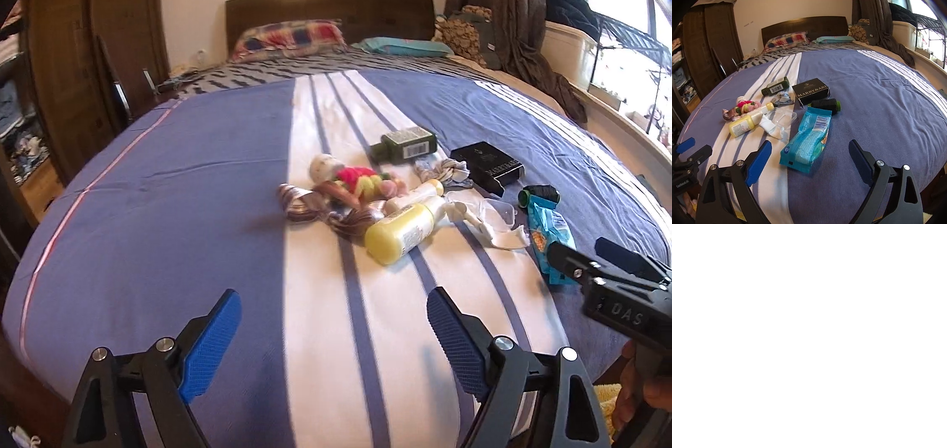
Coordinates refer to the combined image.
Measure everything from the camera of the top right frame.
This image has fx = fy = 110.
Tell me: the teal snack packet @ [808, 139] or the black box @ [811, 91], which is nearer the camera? The teal snack packet
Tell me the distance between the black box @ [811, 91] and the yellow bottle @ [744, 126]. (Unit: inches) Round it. Around 6 inches
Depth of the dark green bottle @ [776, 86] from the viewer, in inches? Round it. Around 10 inches
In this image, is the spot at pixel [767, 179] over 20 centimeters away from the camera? No
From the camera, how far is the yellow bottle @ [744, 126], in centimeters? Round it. Around 18 centimeters
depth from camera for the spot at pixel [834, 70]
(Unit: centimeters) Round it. Around 35 centimeters
